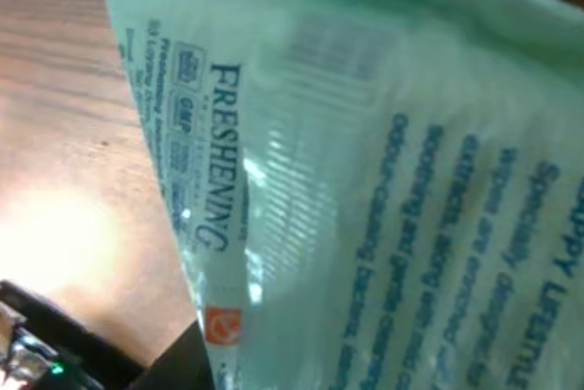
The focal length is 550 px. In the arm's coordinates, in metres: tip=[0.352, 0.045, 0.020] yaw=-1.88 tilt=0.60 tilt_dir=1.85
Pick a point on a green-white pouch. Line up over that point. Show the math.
Green-white pouch: at (495, 189)
Spot straight below the gripper: (424, 199)
Offset right in the image: about 0.018 m
Offset up in the image: about 0.047 m
Image right, in the arm's axes = (cos(yaw), sin(yaw)) = (cos(-1.88), sin(-1.88)) = (-0.304, -0.953)
Image up, in the arm's axes = (-sin(yaw), cos(yaw)) = (0.953, -0.304)
Move = offset right * image right + offset up * image up = 0.018 * (-0.304, -0.953) + 0.047 * (0.953, -0.304) = (0.039, -0.031) m
New position = tip + move = (0.352, 0.045) + (0.039, -0.031) = (0.391, 0.014) m
Distance to move = sqrt(0.039^2 + (-0.031)^2) = 0.050 m
Lined up to begin with (within 0.02 m)? 0.050 >= 0.02, so no
